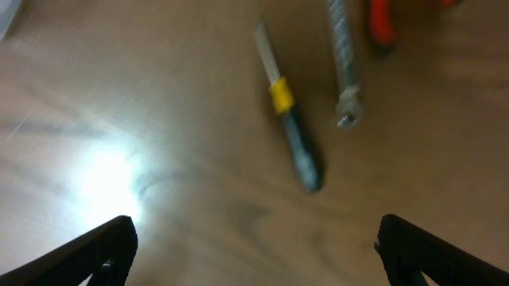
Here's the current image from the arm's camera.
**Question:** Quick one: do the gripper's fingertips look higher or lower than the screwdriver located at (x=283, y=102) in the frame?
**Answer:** lower

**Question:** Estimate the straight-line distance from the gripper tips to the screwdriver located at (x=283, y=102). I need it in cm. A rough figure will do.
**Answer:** 14

